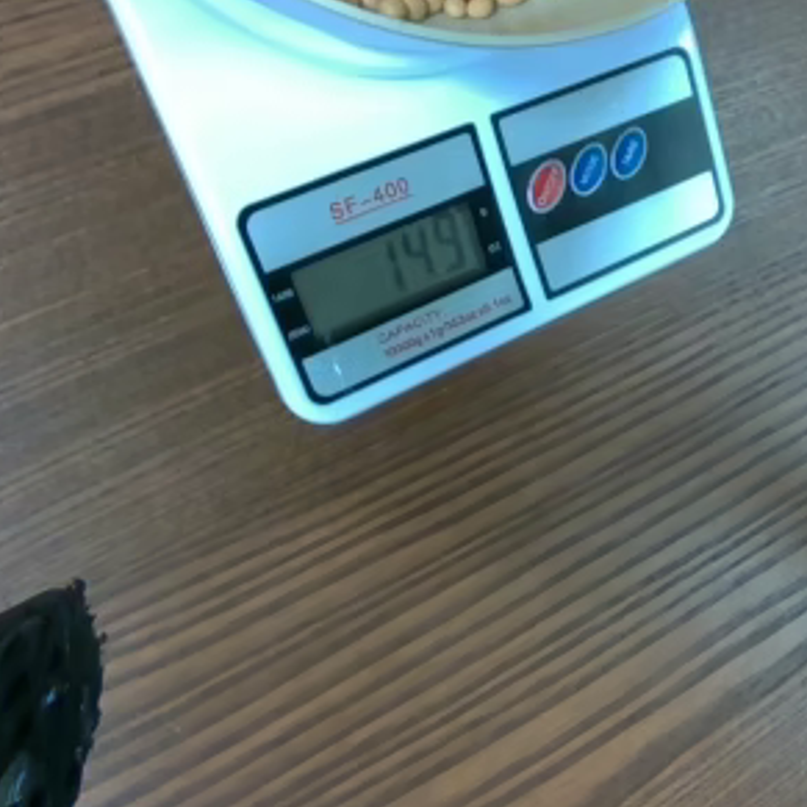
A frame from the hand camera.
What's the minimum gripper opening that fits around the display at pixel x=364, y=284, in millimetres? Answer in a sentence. Measured across, the display at pixel x=364, y=284 comes to 21 millimetres.
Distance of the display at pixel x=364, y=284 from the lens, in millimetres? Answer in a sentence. The distance from the camera to the display at pixel x=364, y=284 is 238 millimetres.
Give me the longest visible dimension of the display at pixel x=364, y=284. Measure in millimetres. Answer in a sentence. The object referred to as the display at pixel x=364, y=284 is roughly 50 millimetres long.
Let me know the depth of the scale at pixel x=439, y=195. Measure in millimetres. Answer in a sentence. Seen from the camera, the scale at pixel x=439, y=195 lies at a depth of 243 millimetres.
